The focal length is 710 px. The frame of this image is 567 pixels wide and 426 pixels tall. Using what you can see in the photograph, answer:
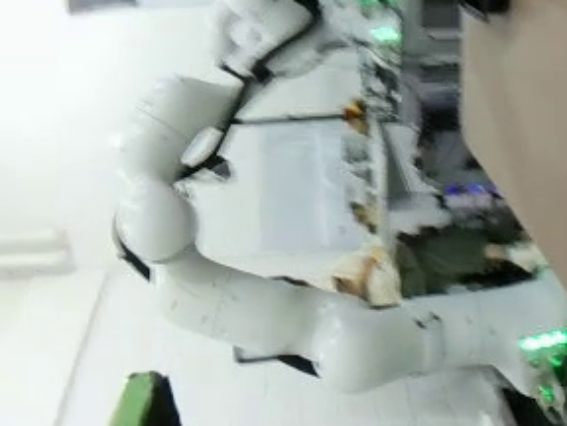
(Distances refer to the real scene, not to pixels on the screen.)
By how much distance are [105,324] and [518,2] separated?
3.816 meters

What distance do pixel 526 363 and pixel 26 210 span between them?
4.242 m

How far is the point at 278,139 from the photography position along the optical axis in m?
2.963

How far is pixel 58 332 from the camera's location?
4.171 m

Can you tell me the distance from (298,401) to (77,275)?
2041 mm

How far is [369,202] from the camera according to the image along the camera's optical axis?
2.693 m

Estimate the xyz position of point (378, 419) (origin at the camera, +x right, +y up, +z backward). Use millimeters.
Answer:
(438, -994, -3313)

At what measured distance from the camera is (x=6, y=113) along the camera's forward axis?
4392 mm

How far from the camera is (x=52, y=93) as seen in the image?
436.9 cm

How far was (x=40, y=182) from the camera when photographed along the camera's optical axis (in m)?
4.601

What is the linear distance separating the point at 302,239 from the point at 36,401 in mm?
1873

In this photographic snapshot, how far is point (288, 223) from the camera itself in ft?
9.085

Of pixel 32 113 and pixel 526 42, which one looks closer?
pixel 526 42

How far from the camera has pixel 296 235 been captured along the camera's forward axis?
275.0cm

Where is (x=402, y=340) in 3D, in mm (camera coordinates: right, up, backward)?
(168, -184, -1003)

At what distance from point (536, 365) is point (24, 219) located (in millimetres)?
4286

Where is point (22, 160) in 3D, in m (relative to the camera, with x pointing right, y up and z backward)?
(-1.746, 0.327, -4.529)

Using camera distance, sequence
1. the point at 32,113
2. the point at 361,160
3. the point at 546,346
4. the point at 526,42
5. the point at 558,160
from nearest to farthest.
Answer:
1. the point at 558,160
2. the point at 526,42
3. the point at 546,346
4. the point at 361,160
5. the point at 32,113

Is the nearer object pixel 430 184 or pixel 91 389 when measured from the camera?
pixel 430 184

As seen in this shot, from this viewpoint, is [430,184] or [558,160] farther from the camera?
[430,184]

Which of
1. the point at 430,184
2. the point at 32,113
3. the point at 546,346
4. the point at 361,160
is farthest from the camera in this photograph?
the point at 32,113

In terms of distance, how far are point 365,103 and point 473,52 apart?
200.7 centimetres

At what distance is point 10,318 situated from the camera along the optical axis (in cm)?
431.6
